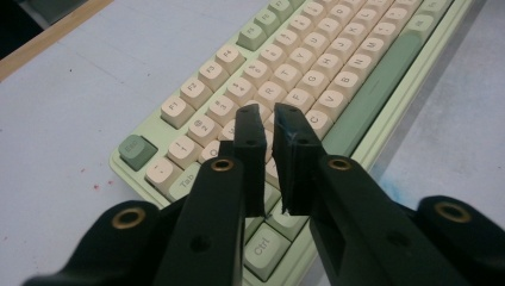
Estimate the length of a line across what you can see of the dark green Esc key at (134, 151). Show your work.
Physical size ~ 1.8 cm
Opposite edges: (125, 161), (146, 140)
Apparent size = sqrt((146 - 125)**2 + (161 - 140)**2) = 30 px
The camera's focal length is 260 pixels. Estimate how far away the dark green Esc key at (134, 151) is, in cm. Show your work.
Depth = focal length * physical size / apparent size = 260 * 1.8 / 30 = 15.6 cm
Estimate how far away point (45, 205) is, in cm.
19.9
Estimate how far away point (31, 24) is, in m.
1.260
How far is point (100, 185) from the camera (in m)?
0.199
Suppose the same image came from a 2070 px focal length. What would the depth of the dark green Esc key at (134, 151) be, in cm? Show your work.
Depth = focal length * physical size / apparent size = 2070 * 1.8 / 30 = 124.2 cm
